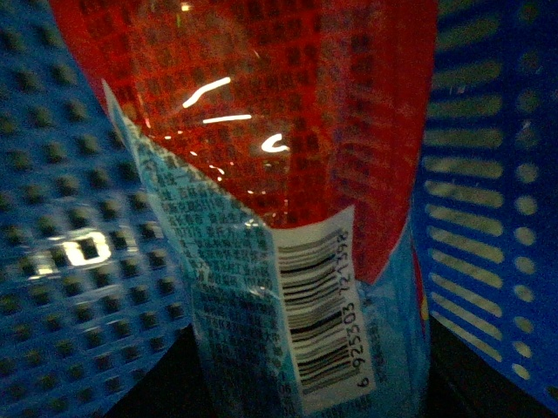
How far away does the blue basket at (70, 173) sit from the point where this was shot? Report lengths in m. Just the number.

0.142

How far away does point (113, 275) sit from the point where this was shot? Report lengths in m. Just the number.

0.160

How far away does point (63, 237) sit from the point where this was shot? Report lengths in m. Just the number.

0.149

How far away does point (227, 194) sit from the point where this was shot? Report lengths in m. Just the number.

0.062

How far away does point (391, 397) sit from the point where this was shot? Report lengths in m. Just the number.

0.062

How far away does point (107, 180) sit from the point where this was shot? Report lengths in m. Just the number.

0.148

